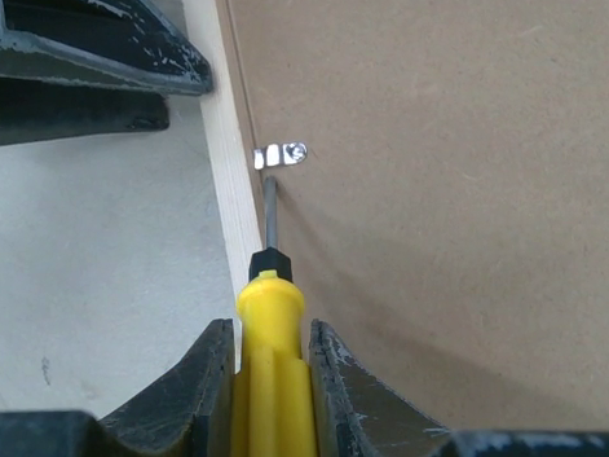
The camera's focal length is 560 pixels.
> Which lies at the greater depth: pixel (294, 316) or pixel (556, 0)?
pixel (556, 0)
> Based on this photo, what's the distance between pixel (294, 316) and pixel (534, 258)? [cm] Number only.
8.2
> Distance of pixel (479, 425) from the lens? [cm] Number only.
17.9
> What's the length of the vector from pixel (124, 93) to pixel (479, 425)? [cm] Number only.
18.1
